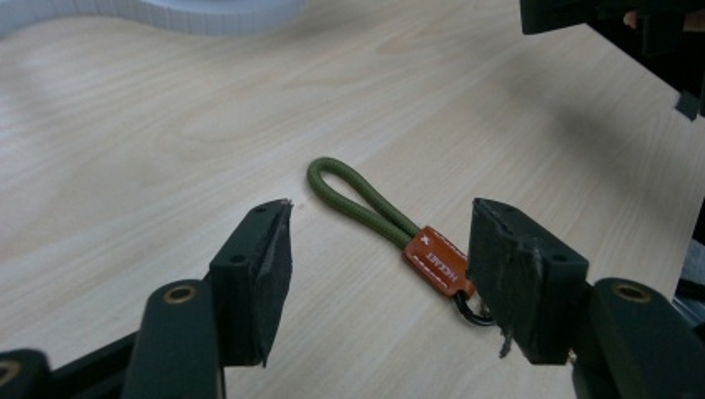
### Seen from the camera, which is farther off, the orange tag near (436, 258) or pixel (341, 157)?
pixel (341, 157)

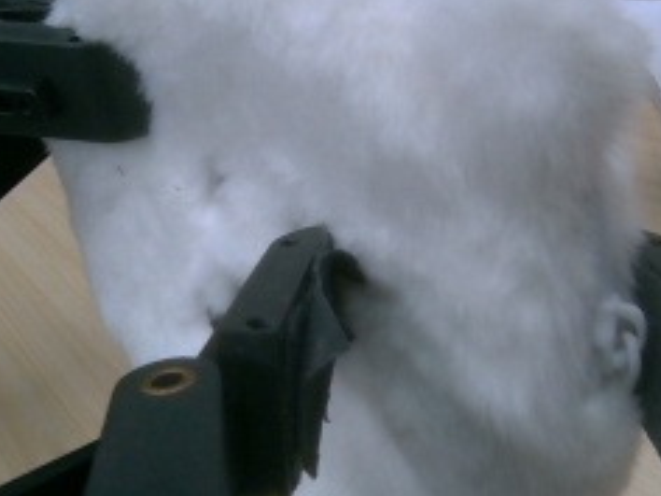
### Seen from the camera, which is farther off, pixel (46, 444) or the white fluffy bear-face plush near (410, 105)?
pixel (46, 444)

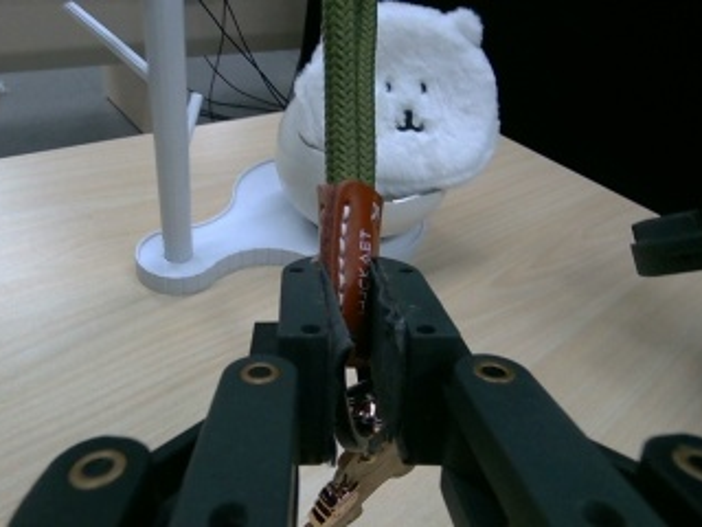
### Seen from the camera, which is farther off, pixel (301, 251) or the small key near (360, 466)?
pixel (301, 251)

